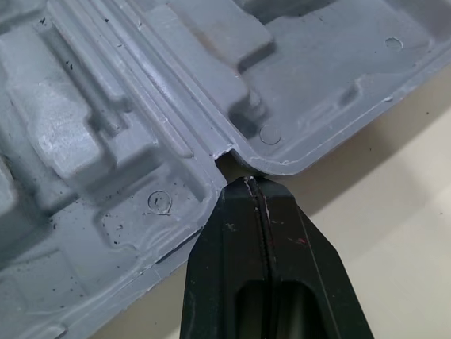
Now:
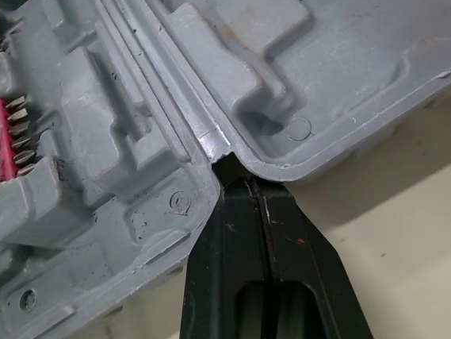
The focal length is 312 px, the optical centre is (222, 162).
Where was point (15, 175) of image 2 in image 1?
out of view
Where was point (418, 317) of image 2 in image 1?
out of view
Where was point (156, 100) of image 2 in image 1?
moved
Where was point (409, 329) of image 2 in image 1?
out of view
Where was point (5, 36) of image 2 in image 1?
out of view
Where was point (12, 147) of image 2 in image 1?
out of view
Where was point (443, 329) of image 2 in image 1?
out of view
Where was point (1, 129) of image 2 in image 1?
out of view
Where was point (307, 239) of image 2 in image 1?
on the gripper
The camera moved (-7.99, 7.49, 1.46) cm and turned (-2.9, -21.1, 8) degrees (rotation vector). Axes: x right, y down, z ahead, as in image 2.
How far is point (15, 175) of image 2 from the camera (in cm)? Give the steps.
In image 1: out of view, so can't triangulate
Depth ~ 12.5 cm
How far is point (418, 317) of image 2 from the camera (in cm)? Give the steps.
In image 1: out of view, so can't triangulate
Depth ~ 8.1 cm
